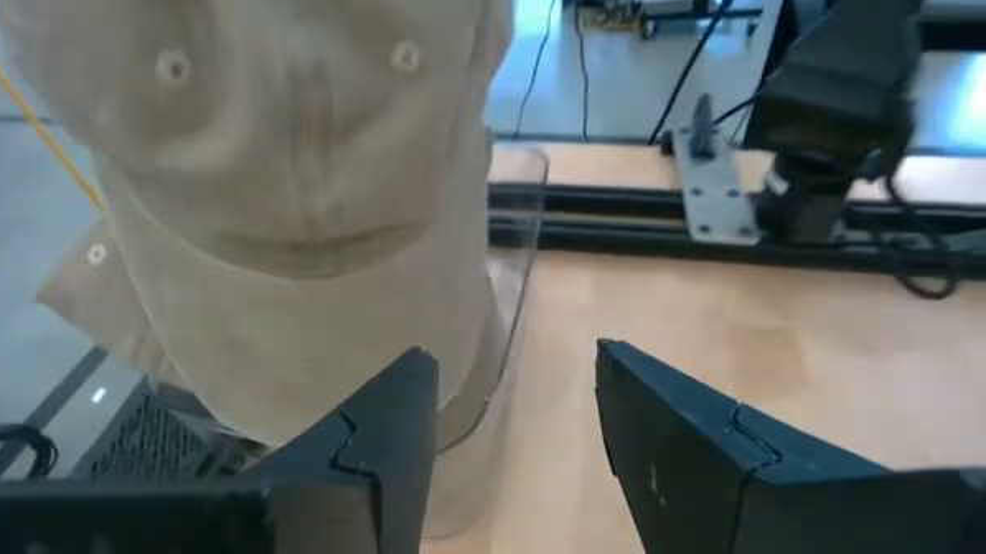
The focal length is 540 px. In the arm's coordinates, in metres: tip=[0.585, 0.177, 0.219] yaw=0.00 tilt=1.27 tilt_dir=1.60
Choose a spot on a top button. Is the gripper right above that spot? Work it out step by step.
Top button: pixel (404, 53)
Spot straight below the gripper: below the image
Offset right in the image: about -0.022 m
Offset up in the image: about 0.074 m
Image right, in the arm's axes = (cos(yaw), sin(yaw)) = (cos(0.00), sin(0.00)) = (1.000, 0.000)
Image up, in the arm's axes = (-sin(yaw), cos(yaw)) = (0.000, 1.000)
Move = offset right * image right + offset up * image up = -0.022 * (1.000, 0.000) + 0.074 * (0.000, 1.000) = (-0.022, 0.074) m
Target = tip + move = (0.585, 0.177) + (-0.022, 0.074) = (0.563, 0.251) m
Distance to move = sqrt((-0.022)^2 + 0.074^2) = 0.077 m
Lined up (within 0.02 m)? 0.077 >= 0.02, so no
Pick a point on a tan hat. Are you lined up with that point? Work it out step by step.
Tan hat: pixel (266, 86)
Spot straight below the gripper: below the image
Offset right in the image: about -0.057 m
Offset up in the image: about 0.061 m
Image right, in the arm's axes = (cos(yaw), sin(yaw)) = (cos(0.00), sin(0.00)) = (1.000, 0.000)
Image up, in the arm's axes = (-sin(yaw), cos(yaw)) = (0.000, 1.000)
Move = offset right * image right + offset up * image up = -0.057 * (1.000, 0.000) + 0.061 * (0.000, 1.000) = (-0.057, 0.061) m
Target = tip + move = (0.585, 0.177) + (-0.057, 0.061) = (0.528, 0.238) m
Distance to move = sqrt((-0.057)^2 + 0.061^2) = 0.083 m
Lined up (within 0.02 m)? 0.083 >= 0.02, so no
